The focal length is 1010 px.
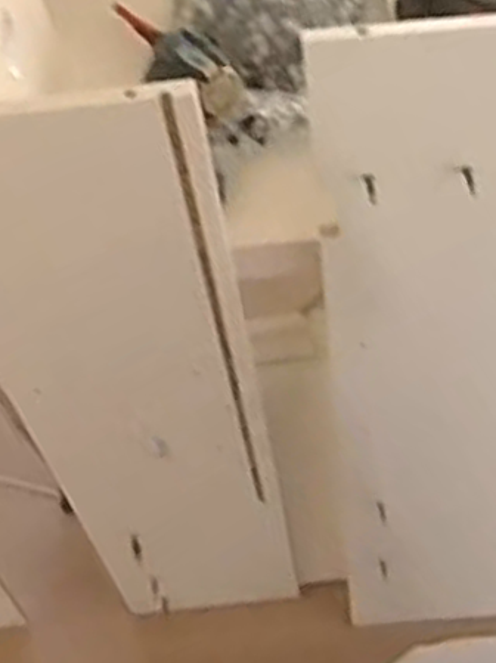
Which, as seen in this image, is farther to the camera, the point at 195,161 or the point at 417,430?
the point at 417,430

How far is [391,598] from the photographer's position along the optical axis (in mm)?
1489

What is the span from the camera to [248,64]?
1046 millimetres

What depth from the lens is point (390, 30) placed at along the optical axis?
80.6cm

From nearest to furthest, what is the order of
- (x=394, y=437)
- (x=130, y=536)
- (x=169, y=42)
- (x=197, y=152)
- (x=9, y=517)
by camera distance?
1. (x=197, y=152)
2. (x=169, y=42)
3. (x=394, y=437)
4. (x=130, y=536)
5. (x=9, y=517)

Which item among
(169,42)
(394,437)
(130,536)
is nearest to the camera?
(169,42)

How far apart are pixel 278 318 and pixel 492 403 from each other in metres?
0.278

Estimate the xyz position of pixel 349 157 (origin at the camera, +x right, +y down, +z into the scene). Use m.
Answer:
(0.091, -0.156, 0.895)

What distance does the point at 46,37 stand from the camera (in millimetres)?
1044

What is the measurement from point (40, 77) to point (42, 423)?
1.271ft

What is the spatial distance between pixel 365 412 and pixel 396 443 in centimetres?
7.6

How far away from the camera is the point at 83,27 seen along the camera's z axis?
1178 mm

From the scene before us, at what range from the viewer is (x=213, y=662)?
1.674m

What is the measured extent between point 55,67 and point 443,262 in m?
0.453

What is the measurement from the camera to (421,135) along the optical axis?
2.890ft

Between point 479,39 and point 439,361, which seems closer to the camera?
point 479,39

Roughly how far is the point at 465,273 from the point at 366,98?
0.247 meters

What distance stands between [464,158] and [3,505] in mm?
982

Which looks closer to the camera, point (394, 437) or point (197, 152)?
point (197, 152)

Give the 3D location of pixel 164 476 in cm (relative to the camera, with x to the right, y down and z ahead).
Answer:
(-9.8, 17.0, 123.0)

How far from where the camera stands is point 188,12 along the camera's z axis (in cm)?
107.2

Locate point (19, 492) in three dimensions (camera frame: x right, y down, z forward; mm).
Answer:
(-345, 242, 1591)

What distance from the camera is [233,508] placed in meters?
1.324
